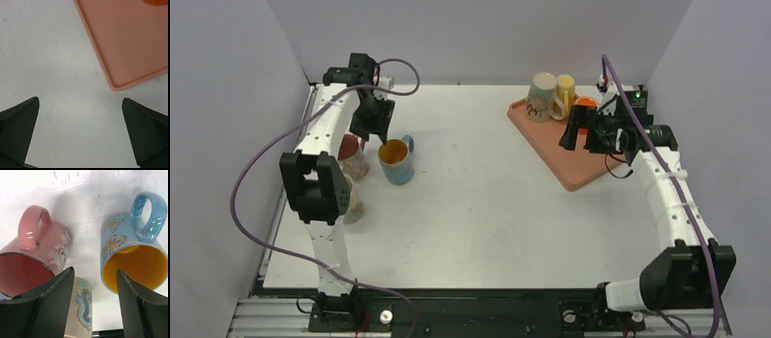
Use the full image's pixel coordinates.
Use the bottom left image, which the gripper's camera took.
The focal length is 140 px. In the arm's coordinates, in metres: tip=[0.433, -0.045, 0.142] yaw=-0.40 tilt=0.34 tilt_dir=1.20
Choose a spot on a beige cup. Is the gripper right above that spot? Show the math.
Beige cup: pixel (80, 306)
Spot straight below the gripper: (98, 229)
Error right in the image ≈ -0.031 m
Error up in the image ≈ -0.124 m
Image right, in the arm's axes = (cos(yaw), sin(yaw)) = (cos(-0.40), sin(-0.40)) = (0.921, -0.389)
Image up, in the arm's axes = (-sin(yaw), cos(yaw)) = (0.389, 0.921)
Move = error right × image right + error up × image up = -0.031 × (0.921, -0.389) + (-0.124) × (0.389, 0.921) = (-0.077, -0.102) m
Target = tip + move = (0.433, -0.045) + (-0.077, -0.102) = (0.356, -0.147) m
Distance to move = √((-0.077)² + (-0.102)²) = 0.128 m
Lined up (within 0.02 m)? 0.128 ≥ 0.02, so no
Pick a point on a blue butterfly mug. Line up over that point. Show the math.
Blue butterfly mug: pixel (135, 264)
Spot straight below the gripper: (98, 229)
Error right in the image ≈ 0.065 m
Error up in the image ≈ -0.044 m
Image right, in the arm's axes = (cos(yaw), sin(yaw)) = (cos(-0.40), sin(-0.40)) = (0.921, -0.389)
Image up, in the arm's axes = (-sin(yaw), cos(yaw)) = (0.389, 0.921)
Move = error right × image right + error up × image up = 0.065 × (0.921, -0.389) + (-0.044) × (0.389, 0.921) = (0.043, -0.066) m
Target = tip + move = (0.433, -0.045) + (0.043, -0.066) = (0.476, -0.111) m
Distance to move = √(0.043² + (-0.066)²) = 0.079 m
Already lined up (within 0.02 m)? 0.079 ≥ 0.02, so no
